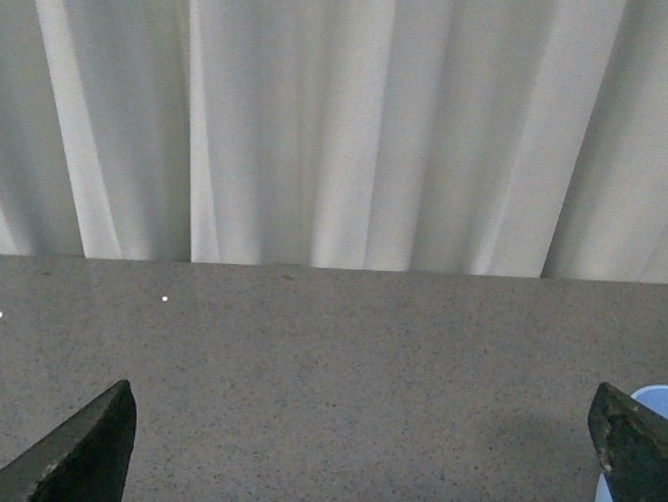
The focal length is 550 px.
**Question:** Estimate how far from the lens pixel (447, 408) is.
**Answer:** Pixel (447, 408) sits about 472 mm away.

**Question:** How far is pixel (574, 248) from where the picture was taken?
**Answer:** Around 693 mm.

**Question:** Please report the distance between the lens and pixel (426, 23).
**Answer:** I'd estimate 535 mm.

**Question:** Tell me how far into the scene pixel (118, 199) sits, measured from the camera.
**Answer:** Looks like 623 mm.

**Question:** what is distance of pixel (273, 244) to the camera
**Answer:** It's about 693 mm away.

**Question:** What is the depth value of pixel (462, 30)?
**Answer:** 553 mm.

